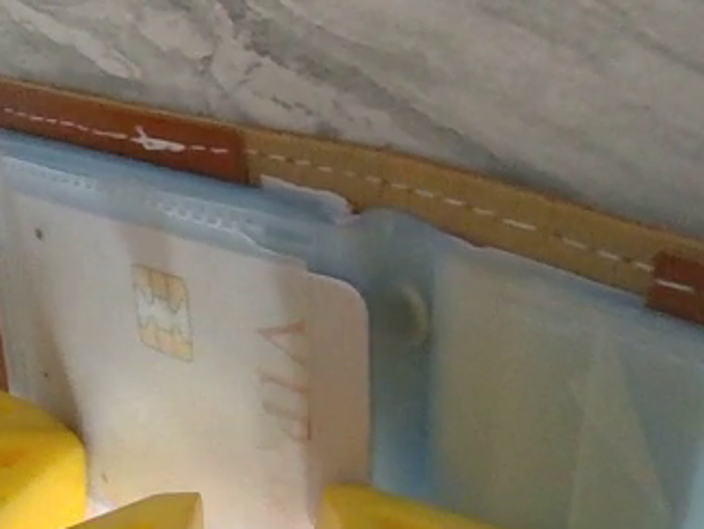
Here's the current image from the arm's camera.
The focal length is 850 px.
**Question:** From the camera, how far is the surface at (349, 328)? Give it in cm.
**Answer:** ~8.2 cm

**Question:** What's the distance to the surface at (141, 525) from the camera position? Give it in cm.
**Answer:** ~8.1 cm

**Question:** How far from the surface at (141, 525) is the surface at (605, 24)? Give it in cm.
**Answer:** ~6.1 cm

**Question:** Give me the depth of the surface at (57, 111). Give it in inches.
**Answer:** ~4.0 in

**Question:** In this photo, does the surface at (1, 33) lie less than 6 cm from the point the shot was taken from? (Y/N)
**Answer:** N

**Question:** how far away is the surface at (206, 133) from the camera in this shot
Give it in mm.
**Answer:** ~92 mm

